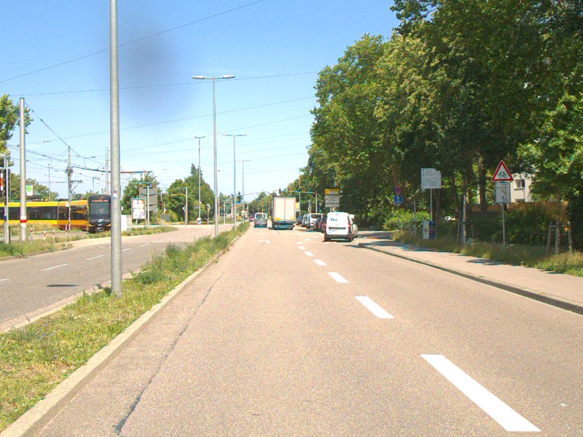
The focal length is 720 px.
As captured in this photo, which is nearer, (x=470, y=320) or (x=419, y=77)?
(x=470, y=320)

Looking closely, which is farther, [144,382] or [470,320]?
[470,320]

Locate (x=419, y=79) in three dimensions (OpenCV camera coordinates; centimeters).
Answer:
(809, -840, 4572)

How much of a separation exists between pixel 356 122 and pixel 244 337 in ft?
209

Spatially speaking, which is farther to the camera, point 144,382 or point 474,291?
point 474,291

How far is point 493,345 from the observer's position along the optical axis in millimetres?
9017

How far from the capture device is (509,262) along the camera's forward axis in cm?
2328

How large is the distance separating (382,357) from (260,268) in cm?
1344

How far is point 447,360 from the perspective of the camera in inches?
312

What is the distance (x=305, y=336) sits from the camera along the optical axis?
30.7ft

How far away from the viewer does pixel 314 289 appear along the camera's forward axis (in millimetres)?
15379

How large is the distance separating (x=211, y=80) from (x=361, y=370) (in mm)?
33223

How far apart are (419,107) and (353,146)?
102ft

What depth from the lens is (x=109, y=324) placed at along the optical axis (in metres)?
9.53

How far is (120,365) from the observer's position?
7.42 metres

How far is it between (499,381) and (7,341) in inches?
215

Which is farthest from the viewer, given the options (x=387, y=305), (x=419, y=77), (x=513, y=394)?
(x=419, y=77)

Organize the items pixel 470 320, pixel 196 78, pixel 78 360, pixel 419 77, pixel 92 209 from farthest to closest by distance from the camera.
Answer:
1. pixel 92 209
2. pixel 419 77
3. pixel 196 78
4. pixel 470 320
5. pixel 78 360

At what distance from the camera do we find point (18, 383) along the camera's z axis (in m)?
6.18

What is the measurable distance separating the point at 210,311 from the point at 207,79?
2868 centimetres

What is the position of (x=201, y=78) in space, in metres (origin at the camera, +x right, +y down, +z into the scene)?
(-4.91, -7.28, 38.95)

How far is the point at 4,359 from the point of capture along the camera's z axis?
7238mm

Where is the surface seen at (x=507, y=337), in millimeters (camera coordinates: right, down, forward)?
(2872, 1507, 9627)
